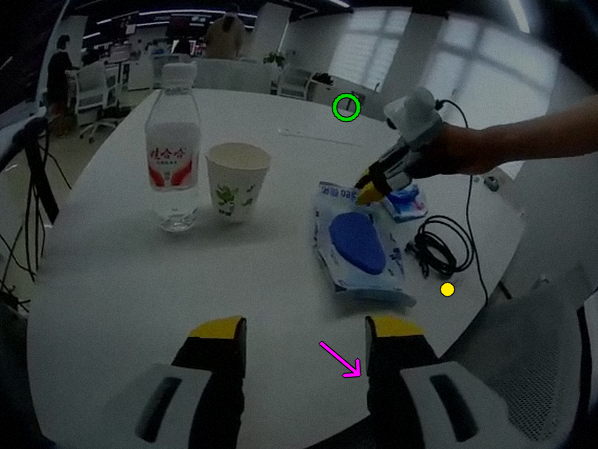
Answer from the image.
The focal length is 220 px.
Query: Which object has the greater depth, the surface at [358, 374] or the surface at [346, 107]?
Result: surface at [346, 107]
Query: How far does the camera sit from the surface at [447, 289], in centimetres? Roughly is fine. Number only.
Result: 27
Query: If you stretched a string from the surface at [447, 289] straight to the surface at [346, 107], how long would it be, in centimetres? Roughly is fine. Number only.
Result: 355
